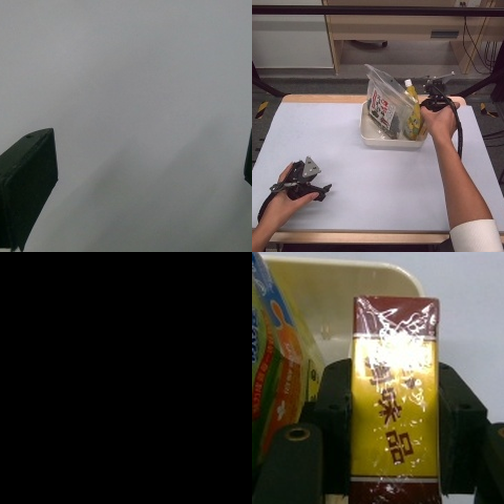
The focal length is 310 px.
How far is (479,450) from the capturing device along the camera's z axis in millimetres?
78

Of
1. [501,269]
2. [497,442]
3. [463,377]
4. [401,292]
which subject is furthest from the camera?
[501,269]

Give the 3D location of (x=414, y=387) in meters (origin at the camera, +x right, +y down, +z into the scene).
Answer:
(0.010, 0.003, 0.088)

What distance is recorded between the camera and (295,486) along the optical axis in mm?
55

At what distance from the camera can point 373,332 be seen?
0.292 ft

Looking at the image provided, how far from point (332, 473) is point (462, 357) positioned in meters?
0.186

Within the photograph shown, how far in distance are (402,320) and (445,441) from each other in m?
0.035

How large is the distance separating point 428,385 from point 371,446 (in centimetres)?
2.3

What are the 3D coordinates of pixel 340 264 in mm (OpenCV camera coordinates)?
(-20, -61, 162)

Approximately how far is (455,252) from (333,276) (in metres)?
0.140

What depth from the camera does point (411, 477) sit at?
8.5cm

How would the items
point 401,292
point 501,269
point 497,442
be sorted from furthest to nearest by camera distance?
point 501,269 → point 401,292 → point 497,442

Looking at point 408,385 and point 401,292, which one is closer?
point 408,385

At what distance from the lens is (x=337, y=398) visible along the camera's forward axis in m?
0.082

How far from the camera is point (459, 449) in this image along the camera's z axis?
78mm

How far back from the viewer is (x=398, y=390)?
0.088m

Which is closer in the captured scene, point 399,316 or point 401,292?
point 399,316

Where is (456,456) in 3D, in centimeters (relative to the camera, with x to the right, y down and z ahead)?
(1.9, 1.9, 7.8)

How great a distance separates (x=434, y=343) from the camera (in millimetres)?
89

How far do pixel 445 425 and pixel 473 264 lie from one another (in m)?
0.221

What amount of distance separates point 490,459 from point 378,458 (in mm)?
29

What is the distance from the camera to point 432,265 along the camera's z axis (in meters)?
0.263
